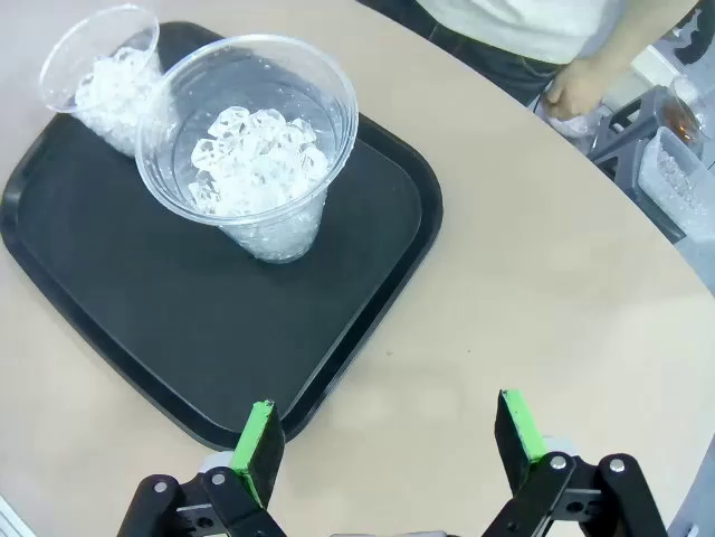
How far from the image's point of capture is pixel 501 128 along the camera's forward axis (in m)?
0.327

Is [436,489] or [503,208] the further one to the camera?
[503,208]

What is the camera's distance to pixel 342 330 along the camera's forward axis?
0.281 metres

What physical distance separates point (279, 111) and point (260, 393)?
7.29 inches

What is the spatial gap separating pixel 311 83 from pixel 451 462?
26.4 centimetres

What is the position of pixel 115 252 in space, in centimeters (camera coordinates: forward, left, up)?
(27.5, 19.0, 2.1)

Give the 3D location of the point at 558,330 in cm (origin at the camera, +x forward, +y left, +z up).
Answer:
(29.8, -16.3, -4.1)

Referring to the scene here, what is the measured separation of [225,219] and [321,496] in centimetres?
21.5

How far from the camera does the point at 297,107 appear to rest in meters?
0.176

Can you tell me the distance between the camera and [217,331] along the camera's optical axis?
10.75 inches

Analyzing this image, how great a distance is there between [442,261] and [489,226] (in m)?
0.051

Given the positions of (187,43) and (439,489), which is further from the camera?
(187,43)

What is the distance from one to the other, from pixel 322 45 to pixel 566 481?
0.369 meters

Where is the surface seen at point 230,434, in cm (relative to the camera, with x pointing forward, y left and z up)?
(25.9, 9.0, -10.9)

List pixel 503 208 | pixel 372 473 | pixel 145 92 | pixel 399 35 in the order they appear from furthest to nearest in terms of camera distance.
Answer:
pixel 399 35
pixel 503 208
pixel 372 473
pixel 145 92

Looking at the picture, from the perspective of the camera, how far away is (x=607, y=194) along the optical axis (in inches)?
12.89

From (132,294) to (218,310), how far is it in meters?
0.071

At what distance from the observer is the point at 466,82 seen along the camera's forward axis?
0.332 meters

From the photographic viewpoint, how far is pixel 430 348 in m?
0.285

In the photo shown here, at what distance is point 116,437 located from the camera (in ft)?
0.824

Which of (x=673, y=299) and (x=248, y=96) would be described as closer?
(x=248, y=96)

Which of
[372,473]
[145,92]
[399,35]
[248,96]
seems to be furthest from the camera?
[399,35]

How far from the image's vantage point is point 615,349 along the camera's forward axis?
30.0cm
